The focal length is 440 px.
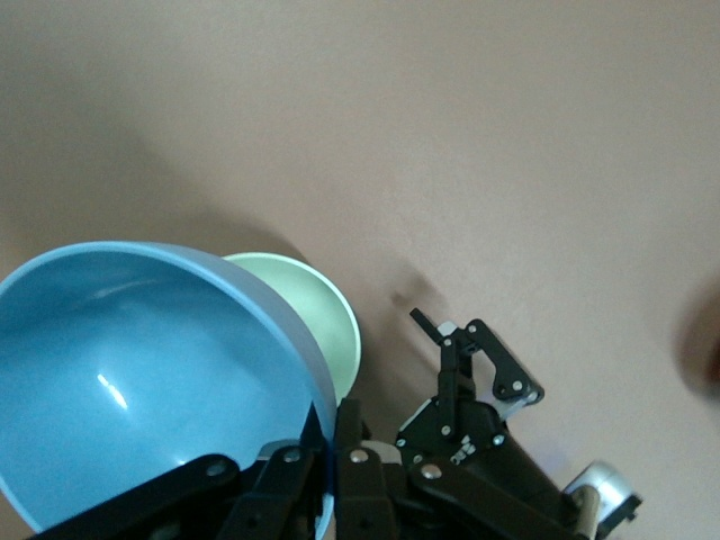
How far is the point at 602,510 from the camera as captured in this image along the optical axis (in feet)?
0.821

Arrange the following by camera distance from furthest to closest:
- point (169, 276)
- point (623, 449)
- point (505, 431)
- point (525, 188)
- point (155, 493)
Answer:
point (623, 449) > point (525, 188) > point (505, 431) > point (169, 276) > point (155, 493)

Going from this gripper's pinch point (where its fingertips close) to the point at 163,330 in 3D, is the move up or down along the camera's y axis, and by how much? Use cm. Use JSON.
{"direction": "up", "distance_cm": 4.0}

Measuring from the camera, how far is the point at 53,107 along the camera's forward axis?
288 mm

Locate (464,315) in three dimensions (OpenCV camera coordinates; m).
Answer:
(0.081, 0.033, 0.353)

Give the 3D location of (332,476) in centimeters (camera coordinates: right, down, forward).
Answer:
(-0.9, 6.0, 12.9)

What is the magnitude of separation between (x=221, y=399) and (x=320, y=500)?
77 millimetres

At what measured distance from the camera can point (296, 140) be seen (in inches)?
12.16

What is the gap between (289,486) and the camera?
0.101 meters

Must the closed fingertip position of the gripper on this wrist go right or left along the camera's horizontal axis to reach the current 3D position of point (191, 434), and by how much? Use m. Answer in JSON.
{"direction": "left", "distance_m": 0.063}

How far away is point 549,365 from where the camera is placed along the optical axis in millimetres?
373

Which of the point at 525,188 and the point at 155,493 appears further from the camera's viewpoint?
the point at 525,188

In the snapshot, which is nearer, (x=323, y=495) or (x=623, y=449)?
(x=323, y=495)

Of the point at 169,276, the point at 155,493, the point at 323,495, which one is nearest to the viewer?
the point at 155,493

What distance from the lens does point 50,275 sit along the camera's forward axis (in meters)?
0.139

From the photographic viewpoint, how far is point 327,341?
12.65 inches

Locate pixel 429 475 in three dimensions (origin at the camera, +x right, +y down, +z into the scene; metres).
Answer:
(0.016, 0.050, 0.108)

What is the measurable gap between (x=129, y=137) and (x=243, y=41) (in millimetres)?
102

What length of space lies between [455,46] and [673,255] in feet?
0.820

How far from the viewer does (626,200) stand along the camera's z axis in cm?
34.7

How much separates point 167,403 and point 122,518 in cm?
9.7

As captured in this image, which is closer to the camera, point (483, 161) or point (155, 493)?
point (155, 493)

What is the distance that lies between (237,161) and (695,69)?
13.76 inches

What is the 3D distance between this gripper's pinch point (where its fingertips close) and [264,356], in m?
0.044

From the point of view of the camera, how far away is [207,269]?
0.125m

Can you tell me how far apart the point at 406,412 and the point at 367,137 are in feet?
0.733

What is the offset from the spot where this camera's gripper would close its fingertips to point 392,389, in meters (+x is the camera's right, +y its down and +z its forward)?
(0.034, 0.033, 0.196)
